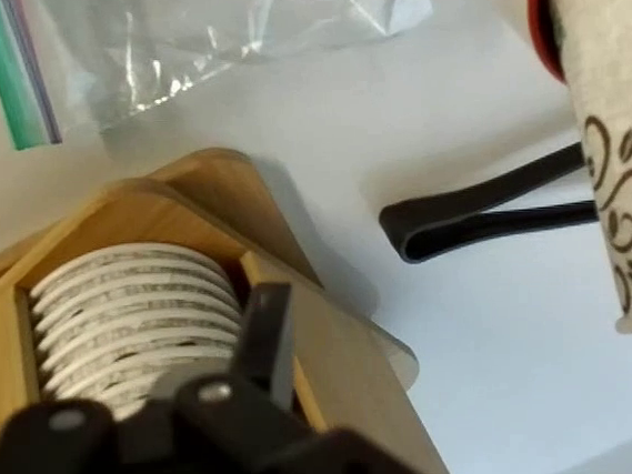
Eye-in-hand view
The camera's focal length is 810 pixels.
(1) By what amount is the spot at pixel (438, 47) deeper than the spot at pixel (84, 68)?
(1) 63 mm
(2) 133 mm
Solution: (1)
(2) Can you tell how far the spot at pixel (33, 114) is from the camera?
(1) 85 mm
(2) 154 mm
(3) 276 mm
Solution: (3)
(3) the depth at the spot at pixel (559, 319)?
(1) 733 mm
(2) 513 mm
Solution: (2)
(4) Judge whether the spot at pixel (589, 422) lies more than 1000 mm away from the camera.
(1) Yes
(2) No
Solution: (2)
(5) I'd like the distance from the camera to the spot at pixel (529, 144).
(1) 617 mm
(2) 398 mm
Solution: (2)
(6) What distance is there between the spot at pixel (559, 319) and the spot at pixel (289, 182)?
(1) 503 mm
(2) 239 mm
(3) 114 mm
Solution: (2)
(7) How far is the spot at pixel (289, 182) from where the picture was taken?
(1) 222 mm
(2) 359 mm
Solution: (2)
